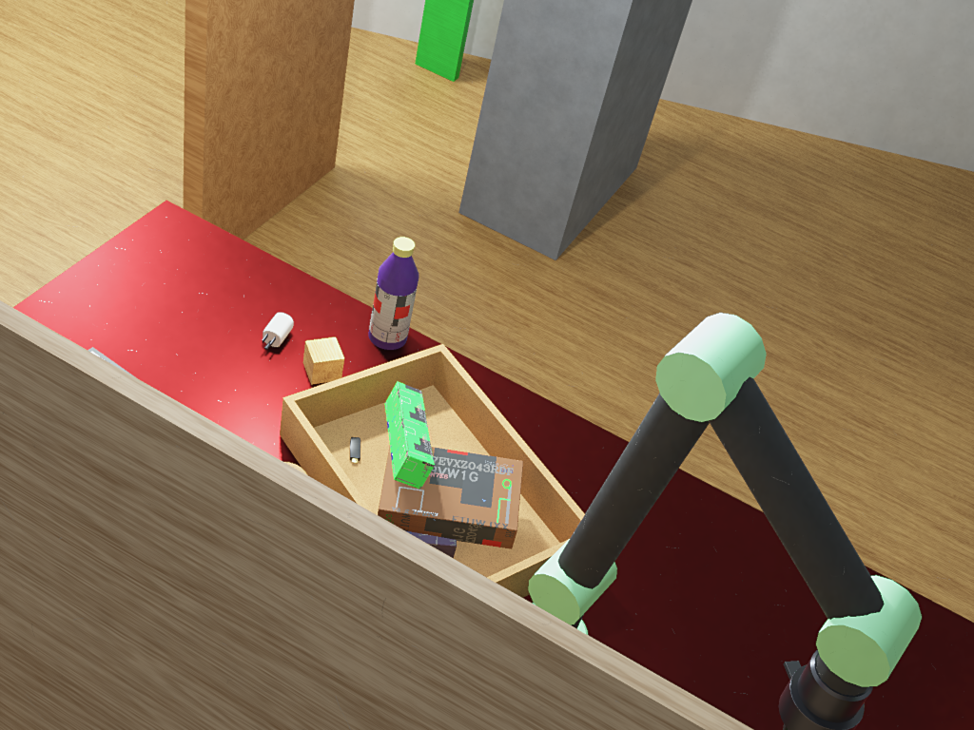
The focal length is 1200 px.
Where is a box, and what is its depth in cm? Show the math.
Pixel: (458, 499)
Edges: (383, 484), (519, 505)
Apparent span = √((519 − 383)² + (505 − 484)²) = 138 px
Physical span ≈ 17.8 cm
Distance = focal length × physical span ÷ apparent span = 1200 × 17.8 ÷ 138 = 154.8 cm
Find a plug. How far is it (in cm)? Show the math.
Pixel: (277, 330)
Edges: (264, 347), (288, 316)
Apparent span = √((288 − 264)² + (347 − 316)²) = 39 px
Physical span ≈ 5.8 cm
Distance = focal length × physical span ÷ apparent span = 1200 × 5.8 ÷ 39 = 178.5 cm
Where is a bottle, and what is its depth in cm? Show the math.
Pixel: (394, 297)
Edges: (376, 290), (415, 297)
Apparent span = √((415 − 376)² + (297 − 290)²) = 40 px
Physical span ≈ 5.8 cm
Distance = focal length × physical span ÷ apparent span = 1200 × 5.8 ÷ 40 = 174.0 cm
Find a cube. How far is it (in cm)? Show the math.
Pixel: (323, 360)
Edges: (303, 363), (344, 358)
Apparent span = √((344 − 303)² + (363 − 358)²) = 41 px
Physical span ≈ 6.1 cm
Distance = focal length × physical span ÷ apparent span = 1200 × 6.1 ÷ 41 = 178.5 cm
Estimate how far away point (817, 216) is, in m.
3.617
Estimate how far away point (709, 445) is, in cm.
284.1
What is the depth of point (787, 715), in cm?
123.5
